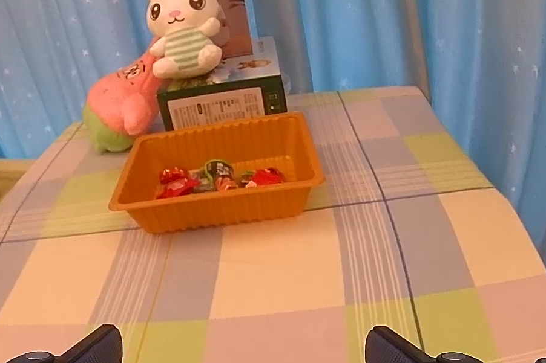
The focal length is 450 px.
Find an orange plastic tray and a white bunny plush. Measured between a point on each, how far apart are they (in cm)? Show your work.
Orange plastic tray: at (221, 208), depth ≈ 57.5 cm
White bunny plush: at (183, 24), depth ≈ 67.8 cm
Gap in the image plane ≈ 31.1 cm
Depth gap = 67.8 - 57.5 = 10.3 cm
Distance = √(gap in the image plane² + depth gap²) = √(31.1² + 10.3²) = 32.8 cm
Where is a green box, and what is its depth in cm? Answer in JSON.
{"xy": [223, 102], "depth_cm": 71.3}
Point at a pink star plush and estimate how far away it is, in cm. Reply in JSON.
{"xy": [120, 106], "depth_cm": 78.4}
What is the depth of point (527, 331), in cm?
38.8
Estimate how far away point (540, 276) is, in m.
0.438
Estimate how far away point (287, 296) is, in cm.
49.8
